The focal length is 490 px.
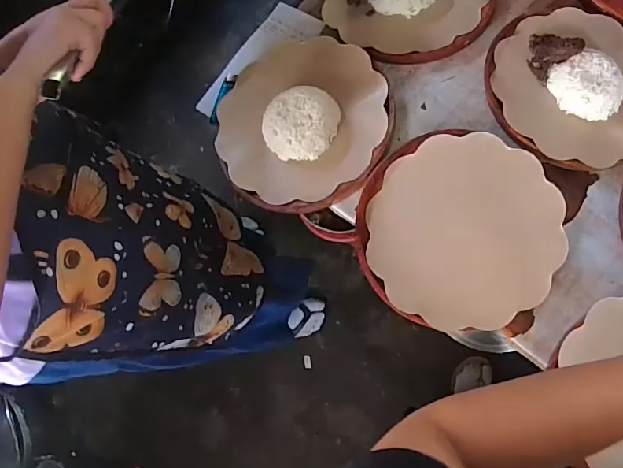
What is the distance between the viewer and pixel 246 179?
0.657 metres

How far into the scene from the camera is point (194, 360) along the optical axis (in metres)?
0.951

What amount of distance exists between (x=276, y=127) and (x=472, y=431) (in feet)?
1.508

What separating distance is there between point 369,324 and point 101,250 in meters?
0.923

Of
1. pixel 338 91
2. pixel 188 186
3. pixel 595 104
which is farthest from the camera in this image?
pixel 188 186

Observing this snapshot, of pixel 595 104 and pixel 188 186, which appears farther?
pixel 188 186

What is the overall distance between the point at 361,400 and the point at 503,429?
1.174m

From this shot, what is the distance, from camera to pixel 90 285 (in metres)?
0.555

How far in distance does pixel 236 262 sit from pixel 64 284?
401 millimetres

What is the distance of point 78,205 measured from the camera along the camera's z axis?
1.733 feet

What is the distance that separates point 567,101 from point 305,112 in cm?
33.3

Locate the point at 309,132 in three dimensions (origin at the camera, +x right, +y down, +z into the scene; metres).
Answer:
(-0.006, -0.127, 0.606)

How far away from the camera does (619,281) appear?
1.673 feet

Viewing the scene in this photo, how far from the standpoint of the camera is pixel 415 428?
0.276 meters

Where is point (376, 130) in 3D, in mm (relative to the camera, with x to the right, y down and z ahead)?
(79, -135, 617)

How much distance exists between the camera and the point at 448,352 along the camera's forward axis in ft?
4.141

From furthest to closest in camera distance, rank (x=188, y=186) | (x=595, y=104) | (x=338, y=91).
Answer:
(x=188, y=186), (x=338, y=91), (x=595, y=104)

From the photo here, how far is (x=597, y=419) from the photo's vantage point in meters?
0.220

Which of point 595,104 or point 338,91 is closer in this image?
point 595,104

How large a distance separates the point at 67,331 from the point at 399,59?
21.53 inches

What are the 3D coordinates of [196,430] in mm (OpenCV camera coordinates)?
(-411, 628, 1501)

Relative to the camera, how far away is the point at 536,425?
23.6cm
